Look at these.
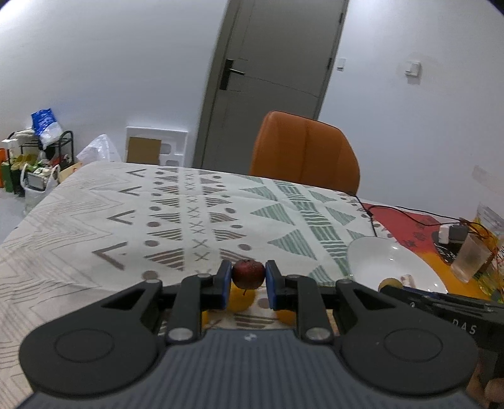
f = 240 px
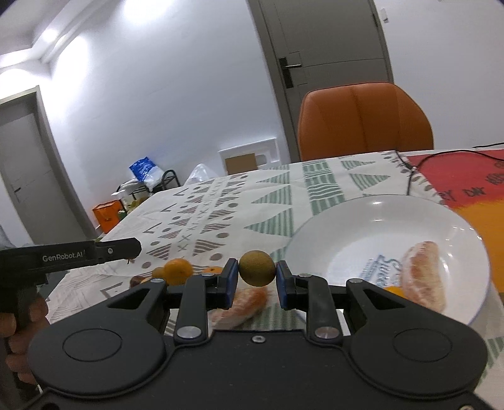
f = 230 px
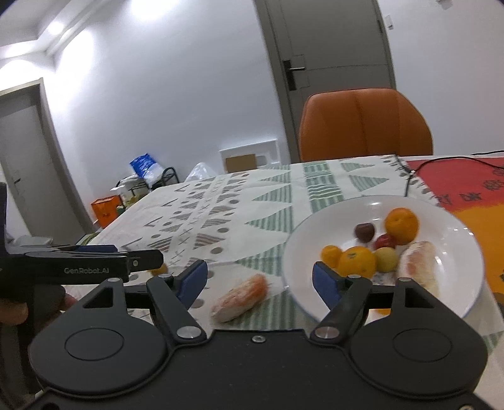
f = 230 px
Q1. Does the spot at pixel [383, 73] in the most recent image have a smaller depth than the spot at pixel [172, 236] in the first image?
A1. no

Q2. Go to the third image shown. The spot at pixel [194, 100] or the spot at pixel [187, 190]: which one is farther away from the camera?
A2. the spot at pixel [194, 100]

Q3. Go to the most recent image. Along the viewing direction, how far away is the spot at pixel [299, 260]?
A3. 229 millimeters

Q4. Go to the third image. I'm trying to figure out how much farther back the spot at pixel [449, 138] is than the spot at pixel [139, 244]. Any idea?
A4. 468 millimeters

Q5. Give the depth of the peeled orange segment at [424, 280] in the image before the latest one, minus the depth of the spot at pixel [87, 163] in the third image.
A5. -1987 millimeters

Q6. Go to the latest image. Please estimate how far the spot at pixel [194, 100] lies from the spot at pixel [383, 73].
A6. 1455 millimeters

